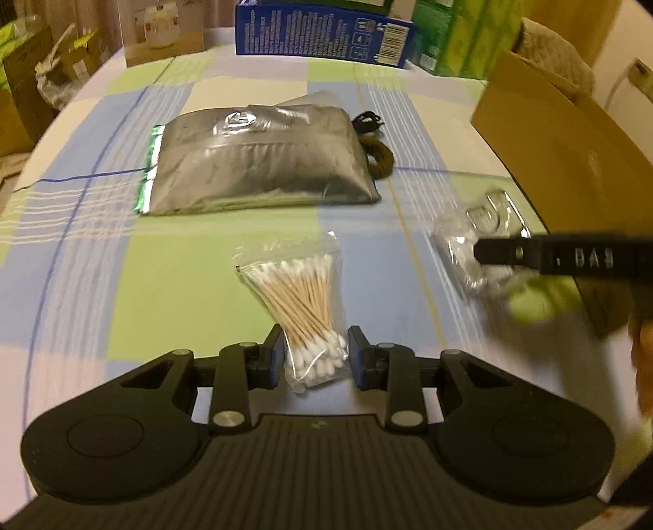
Q: Which is closest to the camera between the spot at pixel (480, 413) and the spot at pixel (433, 249)? Tell me briefly.
A: Looks like the spot at pixel (480, 413).
Q: what's the gap in depth from the spot at pixel (244, 311) to the spot at pixel (432, 246)
Tell me briefly.
A: 5.0 centimeters.
Q: Give the depth of the spot at pixel (180, 183) relative to the camera. Tell me briefly.
A: 20.8 centimeters from the camera.
